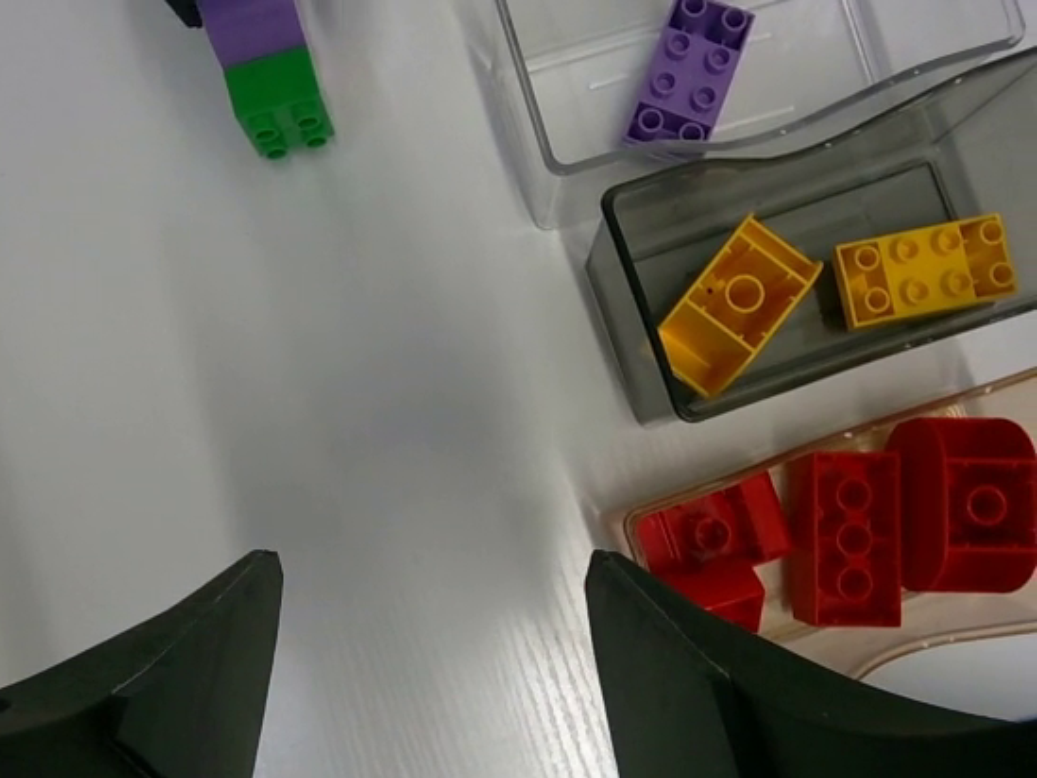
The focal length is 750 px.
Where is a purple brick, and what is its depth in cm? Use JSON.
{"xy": [688, 65], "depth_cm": 28.1}
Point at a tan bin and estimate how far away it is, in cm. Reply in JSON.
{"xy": [779, 546], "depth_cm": 27.2}
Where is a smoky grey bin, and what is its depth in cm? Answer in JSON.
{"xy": [629, 303], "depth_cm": 24.3}
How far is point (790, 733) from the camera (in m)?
0.065
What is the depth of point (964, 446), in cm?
26.0
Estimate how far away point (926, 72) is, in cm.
23.8
